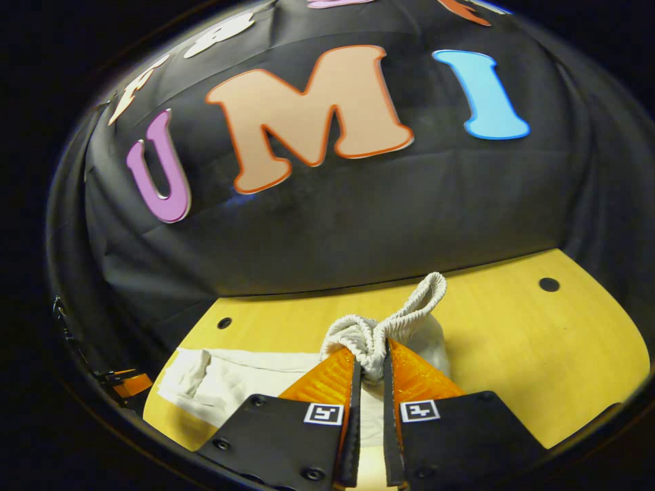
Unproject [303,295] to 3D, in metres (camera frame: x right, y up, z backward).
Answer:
(-0.055, -0.126, -0.477)

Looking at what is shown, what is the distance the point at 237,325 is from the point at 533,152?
2.491 ft

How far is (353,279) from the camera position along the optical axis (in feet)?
1.499

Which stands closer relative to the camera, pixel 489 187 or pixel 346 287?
pixel 489 187

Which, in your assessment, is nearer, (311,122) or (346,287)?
(311,122)

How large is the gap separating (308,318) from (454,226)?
1.149 ft

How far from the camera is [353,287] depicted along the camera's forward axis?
461mm

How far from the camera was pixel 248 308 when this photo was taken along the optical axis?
19.09 inches

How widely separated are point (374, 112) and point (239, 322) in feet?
1.762

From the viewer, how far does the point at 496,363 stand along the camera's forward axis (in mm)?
183

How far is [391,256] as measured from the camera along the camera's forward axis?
420 mm

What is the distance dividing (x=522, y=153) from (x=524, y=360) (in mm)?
424

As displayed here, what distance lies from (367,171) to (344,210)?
91 mm

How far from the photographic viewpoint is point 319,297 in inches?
17.82

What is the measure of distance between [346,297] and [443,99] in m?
0.470

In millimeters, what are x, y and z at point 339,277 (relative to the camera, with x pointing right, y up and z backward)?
(24, -78, -461)

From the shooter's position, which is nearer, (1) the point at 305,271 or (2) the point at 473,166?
(2) the point at 473,166

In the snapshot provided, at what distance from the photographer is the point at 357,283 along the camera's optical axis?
46.0 centimetres

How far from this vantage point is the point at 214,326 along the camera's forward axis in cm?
44.2

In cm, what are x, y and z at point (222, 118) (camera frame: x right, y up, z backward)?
(-23.0, 28.7, -33.5)

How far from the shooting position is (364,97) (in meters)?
0.287
